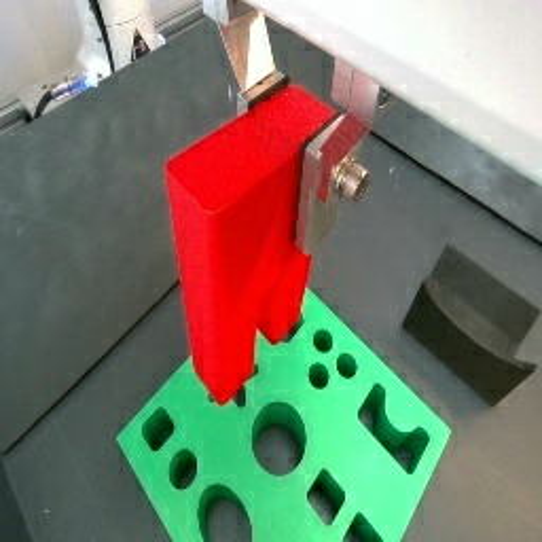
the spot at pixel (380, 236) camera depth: 50 cm
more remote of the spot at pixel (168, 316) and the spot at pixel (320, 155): the spot at pixel (168, 316)
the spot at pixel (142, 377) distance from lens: 39 cm
